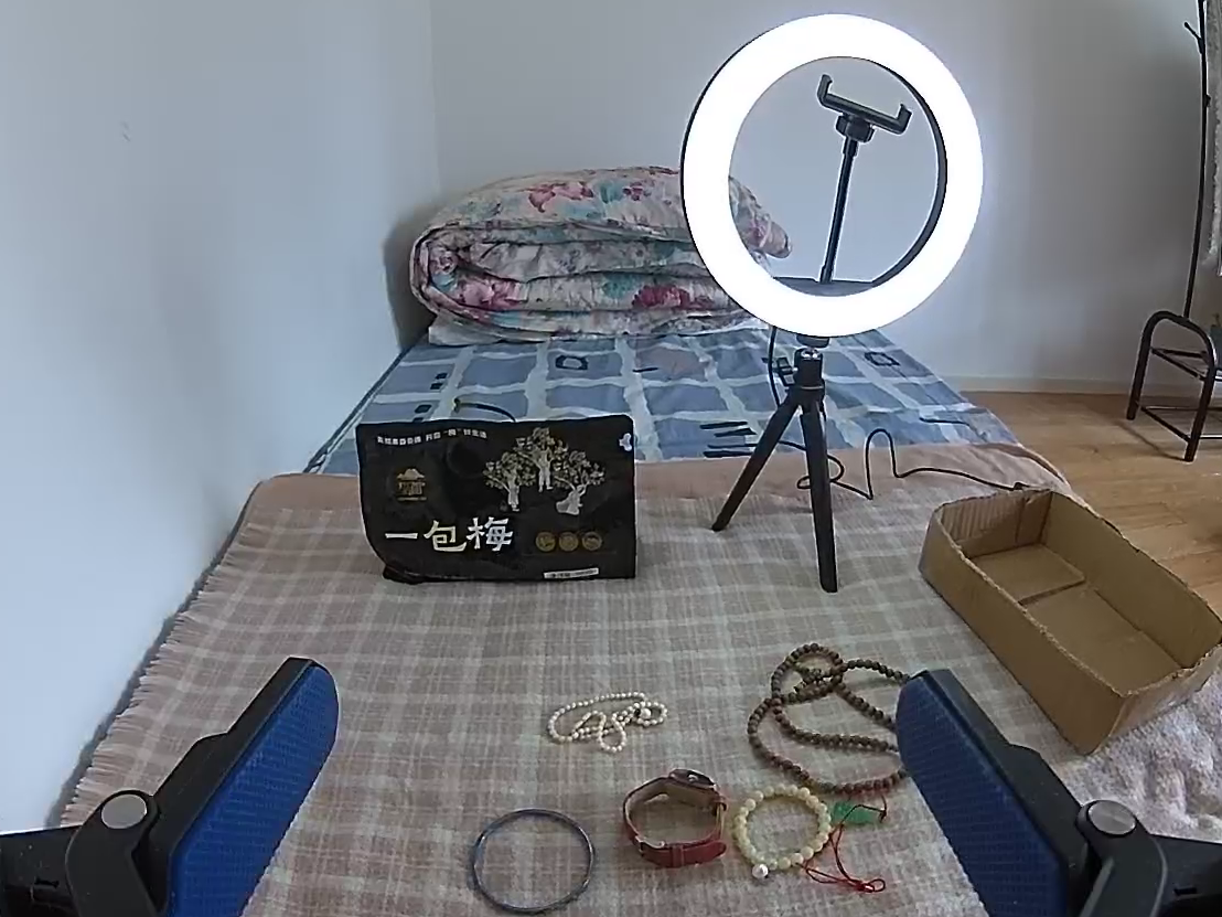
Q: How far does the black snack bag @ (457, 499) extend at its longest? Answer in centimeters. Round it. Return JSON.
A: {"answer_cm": 23}
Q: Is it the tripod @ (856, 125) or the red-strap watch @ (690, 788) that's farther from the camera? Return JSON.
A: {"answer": "tripod"}
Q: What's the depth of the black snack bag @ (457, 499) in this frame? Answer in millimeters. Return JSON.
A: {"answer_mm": 561}
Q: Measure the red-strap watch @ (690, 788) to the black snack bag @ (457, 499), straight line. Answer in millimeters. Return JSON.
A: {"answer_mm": 309}
